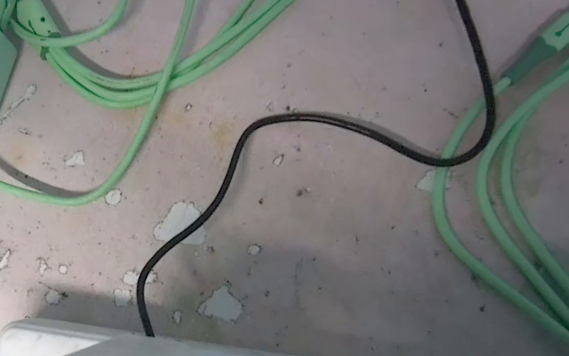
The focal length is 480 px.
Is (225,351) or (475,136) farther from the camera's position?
(475,136)

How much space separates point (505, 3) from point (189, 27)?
0.404 ft

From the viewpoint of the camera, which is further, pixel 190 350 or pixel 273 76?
pixel 273 76

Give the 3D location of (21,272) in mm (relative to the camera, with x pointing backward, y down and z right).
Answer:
(-186, 37, -112)

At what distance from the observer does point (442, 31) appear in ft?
0.758

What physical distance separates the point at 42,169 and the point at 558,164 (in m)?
0.205

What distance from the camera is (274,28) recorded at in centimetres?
22.3

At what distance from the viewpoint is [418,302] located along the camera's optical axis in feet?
0.678

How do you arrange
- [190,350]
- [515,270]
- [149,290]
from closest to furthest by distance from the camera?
[190,350] → [149,290] → [515,270]

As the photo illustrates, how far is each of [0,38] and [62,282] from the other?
0.099m

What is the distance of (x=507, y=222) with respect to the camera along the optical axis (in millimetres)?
219

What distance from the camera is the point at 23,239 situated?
0.620 feet

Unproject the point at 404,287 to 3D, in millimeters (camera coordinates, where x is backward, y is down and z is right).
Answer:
(-207, 41, 44)

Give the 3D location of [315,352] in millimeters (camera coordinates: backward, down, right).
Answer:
(-197, 65, 11)

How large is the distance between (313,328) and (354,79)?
0.096 metres

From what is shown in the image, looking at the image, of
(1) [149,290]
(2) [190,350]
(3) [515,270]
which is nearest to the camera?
(2) [190,350]

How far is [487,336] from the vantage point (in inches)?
8.17

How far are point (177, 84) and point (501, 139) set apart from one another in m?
0.124

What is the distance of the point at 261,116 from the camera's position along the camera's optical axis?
8.44 inches

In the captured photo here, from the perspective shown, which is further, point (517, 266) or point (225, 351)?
point (517, 266)

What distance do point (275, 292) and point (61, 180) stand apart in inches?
4.01

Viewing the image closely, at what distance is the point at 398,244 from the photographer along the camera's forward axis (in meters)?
0.210

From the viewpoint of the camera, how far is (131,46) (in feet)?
0.701
